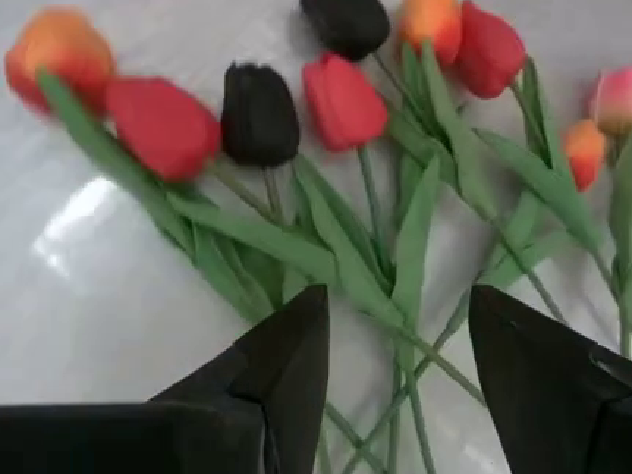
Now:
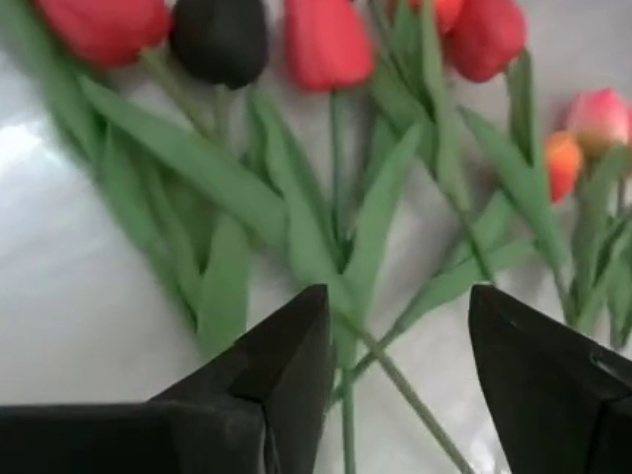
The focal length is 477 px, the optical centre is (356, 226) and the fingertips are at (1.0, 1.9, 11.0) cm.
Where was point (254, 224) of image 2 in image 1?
[310, 271]
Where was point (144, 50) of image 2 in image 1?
[206, 160]
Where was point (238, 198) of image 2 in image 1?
[294, 255]
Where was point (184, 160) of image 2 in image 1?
[249, 236]
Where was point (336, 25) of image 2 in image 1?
[348, 97]
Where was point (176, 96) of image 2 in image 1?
[235, 188]
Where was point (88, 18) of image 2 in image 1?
[163, 153]
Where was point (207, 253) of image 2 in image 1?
[280, 298]
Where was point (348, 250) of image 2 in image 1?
[393, 274]
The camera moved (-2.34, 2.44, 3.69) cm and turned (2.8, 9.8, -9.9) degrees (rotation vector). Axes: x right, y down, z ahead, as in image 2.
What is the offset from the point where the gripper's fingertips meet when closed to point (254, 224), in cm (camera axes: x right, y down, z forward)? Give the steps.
Same point in image 1: (310, 271)
Lens distortion: small
With the camera's turn undone = (310, 271) rotated by (-2.8, -9.8, 9.9) degrees = (216, 280)
Shift in y = 280 − 224 = 56 px
Pixels from centre = 280 − 226 = 54 px
Depth = (focal length × move down − pixels from centre × move ahead) ÷ shift = (477 × 2.44 − 54 × 3.69) ÷ 56 = (1163.88 − 199.26) ÷ 56 = 964.62 ÷ 56 = 17.2 cm
Right of the camera = (x − centre x) × depth ÷ focal length = (254 − 356) × 17.2 ÷ 477 = -3.7 cm
Down from the camera = (y − centre y) × depth ÷ focal length = (224 − 226) × 17.2 ÷ 477 = -0.1 cm
Offset = (right, down, depth) − fingertips = (-3.7, -0.1, 17.2) − (1.0, 1.9, 11.0) = (-4.7, -2.0, 6.2) cm
Is that point where the fingertips would close? no
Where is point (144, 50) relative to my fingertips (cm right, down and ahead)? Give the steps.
Same point in image 1: (206, 160)
Lens distortion: small
With the camera's turn undone = (206, 160) rotated by (-2.8, -9.8, 9.9) degrees = (125, 146)
Shift in y = 146 − 50 = 96 px
Pixels from centre = 146 − 226 = -80 px
Depth = (focal length × move down − pixels from centre × move ahead) ÷ shift = (477 × 2.44 − (-80) × 3.69) ÷ 96 = (1163.88 − (-295.2)) ÷ 96 = 1459.08 ÷ 96 = 15.2 cm
Right of the camera = (x − centre x) × depth ÷ focal length = (144 − 356) × 15.2 ÷ 477 = -6.8 cm
Down from the camera = (y − centre y) × depth ÷ focal length = (50 − 226) × 15.2 ÷ 477 = -5.6 cm
Offset = (right, down, depth) − fingertips = (-6.8, -5.6, 15.2) − (1.0, 1.9, 11.0) = (-7.8, -7.5, 4.2) cm
Is that point where the fingertips would close? no
